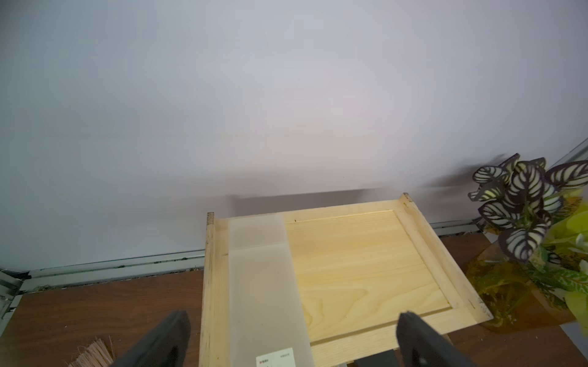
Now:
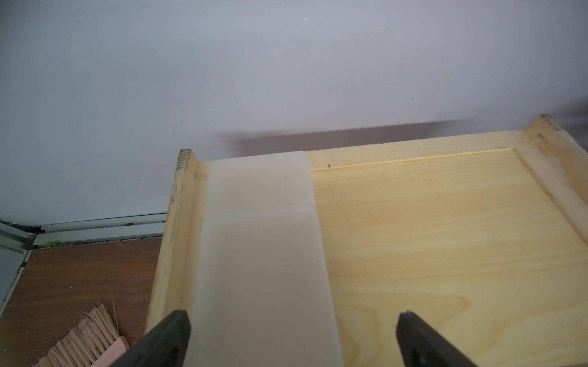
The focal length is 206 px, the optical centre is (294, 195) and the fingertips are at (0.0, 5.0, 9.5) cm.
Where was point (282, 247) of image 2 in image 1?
[272, 265]
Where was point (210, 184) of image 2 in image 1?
[230, 233]
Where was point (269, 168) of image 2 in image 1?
[263, 223]
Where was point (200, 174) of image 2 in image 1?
[218, 227]
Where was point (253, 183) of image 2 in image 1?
[255, 232]
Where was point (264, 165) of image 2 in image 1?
[261, 222]
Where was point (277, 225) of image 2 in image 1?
[269, 254]
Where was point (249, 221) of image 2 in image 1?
[254, 252]
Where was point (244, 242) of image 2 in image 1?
[252, 262]
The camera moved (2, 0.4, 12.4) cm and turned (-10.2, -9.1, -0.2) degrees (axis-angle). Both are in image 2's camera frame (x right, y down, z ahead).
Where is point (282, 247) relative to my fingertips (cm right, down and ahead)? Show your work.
Same point in image 1: (272, 265)
Lens distortion: small
Without the rotation = (272, 265) rotated by (10.2, 9.1, 0.2) degrees = (305, 226)
Parallax in x = 305 - 282 = 23 px
Pixels from centre = 305 - 294 = 11 px
Depth = (focal length · move right - pixels from centre · move ahead) / parallax = (206 · 2 - 11 · 12.4) / 23 = (412 - 136.4) / 23 = 275.6 / 23 = 12.0 cm
Right of the camera ≈ -0.7 cm
Down from the camera ≈ 2.8 cm
Offset = (right, down, depth) - fingertips = (-0.7, 2.8, 12.0) - (0.0, 5.0, 9.5) = (-0.7, -2.2, 2.5) cm
Between the fingers? no
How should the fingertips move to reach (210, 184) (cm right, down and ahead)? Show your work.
Same point in image 1: (230, 233)
Lens distortion: small
Without the rotation = (230, 233) rotated by (10.2, 9.1, 0.2) degrees = (265, 195)
Parallax in x = 265 - 210 = 55 px
Pixels from centre = 265 - 294 = -29 px
Depth = (focal length · move right - pixels from centre · move ahead) / parallax = (206 · 2 - (-29) · 12.4) / 55 = (412 - (-359.6)) / 55 = 771.6 / 55 = 14.0 cm
Right of the camera = (x - centre x) · depth / focal length = (210 - 294) · 14.0 / 206 = -5.7 cm
Down from the camera = (y - centre y) · depth / focal length = (184 - 195) · 14.0 / 206 = -0.7 cm
Offset = (right, down, depth) - fingertips = (-5.7, -0.7, 14.0) - (0.0, 5.0, 9.5) = (-5.7, -5.7, 4.5) cm
Between the fingers? no
